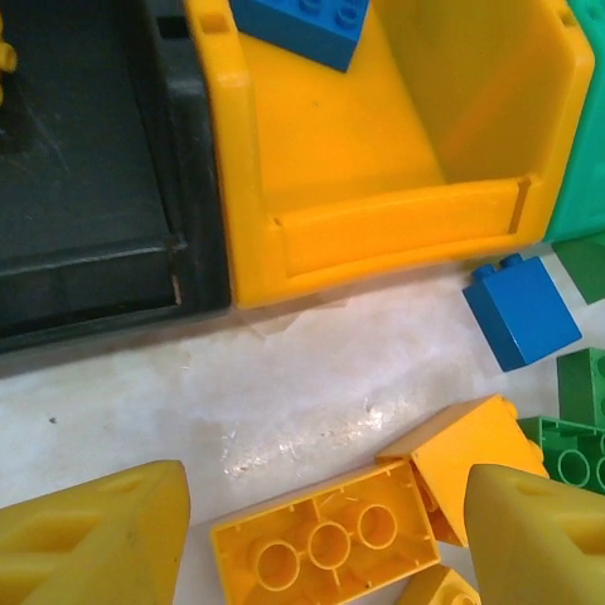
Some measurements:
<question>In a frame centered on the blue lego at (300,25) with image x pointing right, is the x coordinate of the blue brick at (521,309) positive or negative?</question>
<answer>positive</answer>
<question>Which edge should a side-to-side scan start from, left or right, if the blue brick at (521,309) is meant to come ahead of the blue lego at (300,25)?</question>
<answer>right</answer>
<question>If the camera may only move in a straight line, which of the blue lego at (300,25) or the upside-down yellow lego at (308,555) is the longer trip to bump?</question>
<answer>the blue lego</answer>
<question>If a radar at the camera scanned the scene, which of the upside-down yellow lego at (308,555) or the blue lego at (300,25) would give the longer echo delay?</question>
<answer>the blue lego</answer>
